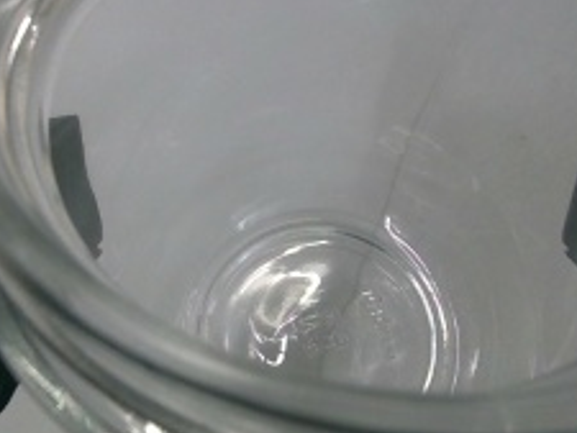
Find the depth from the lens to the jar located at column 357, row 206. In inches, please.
It's about 7.2 inches away.

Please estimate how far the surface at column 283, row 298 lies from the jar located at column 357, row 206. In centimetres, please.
The distance is about 3.9 centimetres.

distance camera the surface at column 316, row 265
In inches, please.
About 6.9 inches from the camera.

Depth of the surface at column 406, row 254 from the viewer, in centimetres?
It's roughly 17.7 centimetres from the lens.

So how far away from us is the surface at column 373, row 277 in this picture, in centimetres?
Roughly 17.3 centimetres from the viewpoint.

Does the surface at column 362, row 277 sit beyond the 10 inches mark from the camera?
No.

